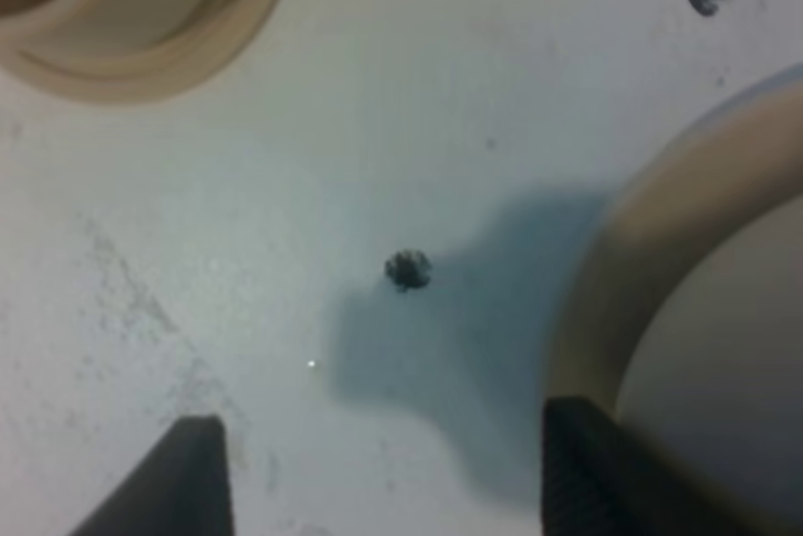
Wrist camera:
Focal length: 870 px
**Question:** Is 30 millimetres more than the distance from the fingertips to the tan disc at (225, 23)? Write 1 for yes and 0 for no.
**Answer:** 0

